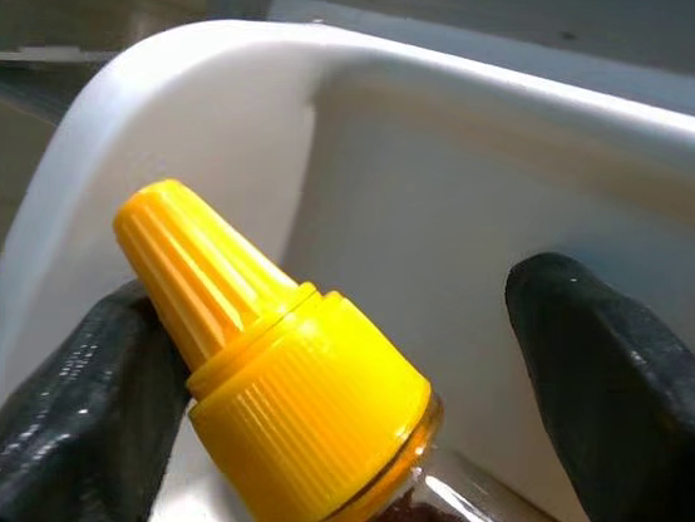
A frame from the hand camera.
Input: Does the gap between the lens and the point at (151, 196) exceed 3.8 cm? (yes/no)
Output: Yes
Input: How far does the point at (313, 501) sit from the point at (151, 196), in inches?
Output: The distance is about 2 in.
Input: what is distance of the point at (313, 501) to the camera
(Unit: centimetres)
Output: Somewhere near 6 cm.
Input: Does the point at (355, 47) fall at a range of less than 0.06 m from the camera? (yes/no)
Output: No
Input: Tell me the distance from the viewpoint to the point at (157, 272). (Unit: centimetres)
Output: 7 cm, roughly.
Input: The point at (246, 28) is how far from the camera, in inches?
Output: Roughly 4 in.
